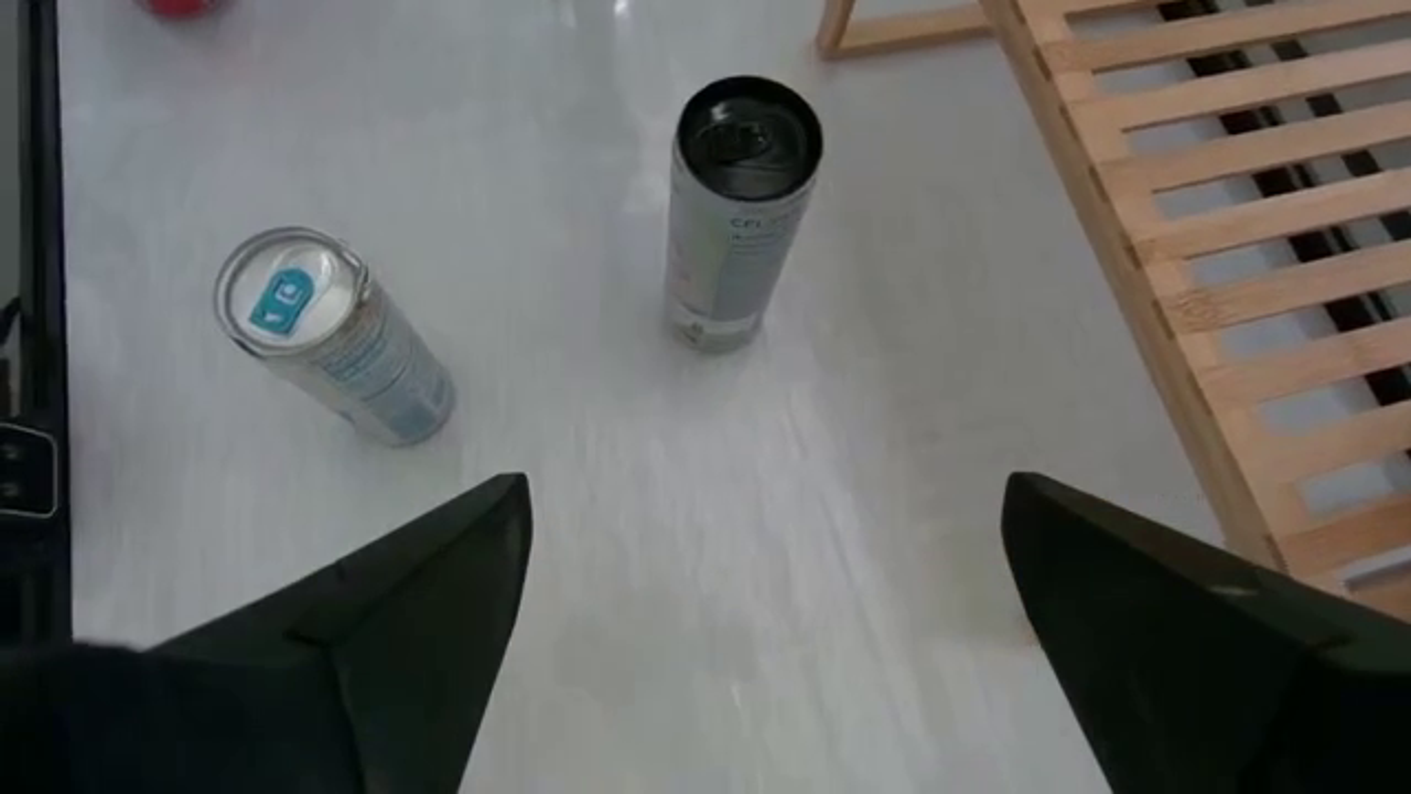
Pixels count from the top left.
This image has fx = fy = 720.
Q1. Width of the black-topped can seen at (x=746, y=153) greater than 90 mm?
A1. No

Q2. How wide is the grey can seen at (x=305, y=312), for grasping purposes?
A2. 50 mm

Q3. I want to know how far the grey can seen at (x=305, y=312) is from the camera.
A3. 257 mm

